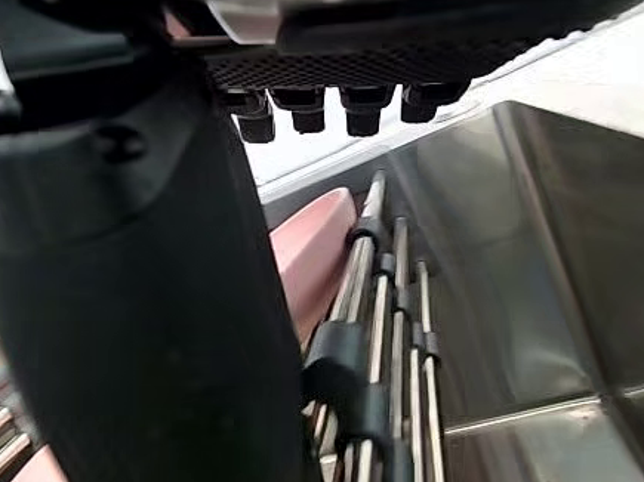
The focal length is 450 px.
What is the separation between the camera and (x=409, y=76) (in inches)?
3.17

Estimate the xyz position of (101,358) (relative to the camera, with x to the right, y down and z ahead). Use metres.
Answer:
(-0.025, 0.013, 0.053)

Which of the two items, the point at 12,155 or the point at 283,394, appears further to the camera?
the point at 283,394

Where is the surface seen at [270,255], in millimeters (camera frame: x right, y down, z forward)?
(-8, 2, 67)

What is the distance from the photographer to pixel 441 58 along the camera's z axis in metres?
0.072

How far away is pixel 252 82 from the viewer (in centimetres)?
8.0

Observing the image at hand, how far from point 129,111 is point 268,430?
4.6 cm

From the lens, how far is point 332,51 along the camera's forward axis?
0.207 feet

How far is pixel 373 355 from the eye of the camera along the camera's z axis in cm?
9.7

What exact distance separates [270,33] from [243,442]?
0.182ft

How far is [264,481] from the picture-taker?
67mm

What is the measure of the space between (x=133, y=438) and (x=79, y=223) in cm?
2.7

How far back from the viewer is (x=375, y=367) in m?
0.095

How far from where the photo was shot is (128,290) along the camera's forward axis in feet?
0.171

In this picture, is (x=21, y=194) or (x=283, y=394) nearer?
(x=21, y=194)

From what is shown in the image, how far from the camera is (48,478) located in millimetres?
139

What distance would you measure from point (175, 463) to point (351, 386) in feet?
0.121

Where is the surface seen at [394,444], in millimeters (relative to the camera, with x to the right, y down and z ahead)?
(14, 38, 87)

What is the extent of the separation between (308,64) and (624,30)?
39.1cm

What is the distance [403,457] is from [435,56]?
0.235 feet
